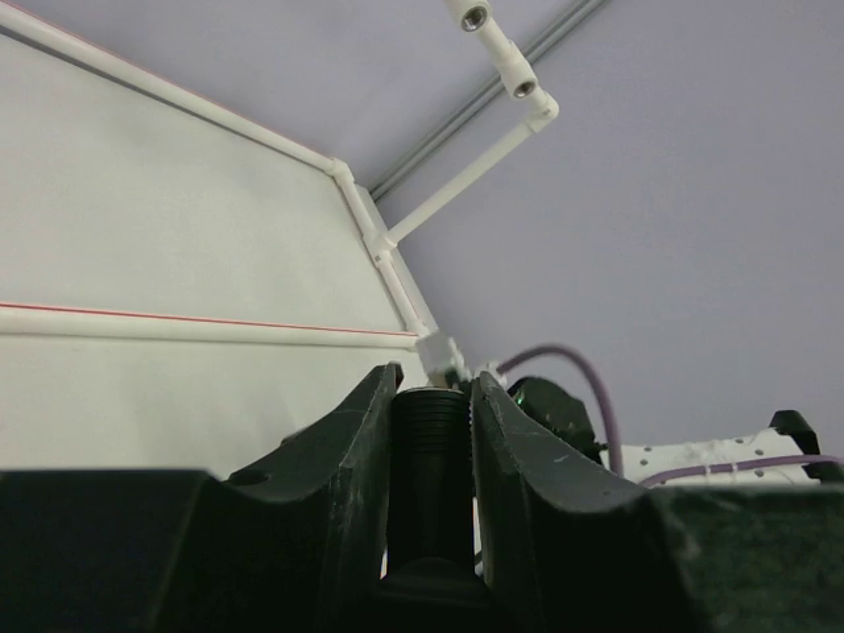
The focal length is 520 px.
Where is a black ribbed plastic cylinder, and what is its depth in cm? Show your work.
Location: (429, 524)
Endpoints: (430, 388), (430, 557)
Size in the image = 557 − 388 = 169 px
Actual size ≈ 4.2 cm
Depth = focal length × actual size / size in the image = 520 × 4.2 / 169 = 12.9 cm
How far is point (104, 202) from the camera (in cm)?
52.3
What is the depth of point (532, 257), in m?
0.950
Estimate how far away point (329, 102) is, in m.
0.872
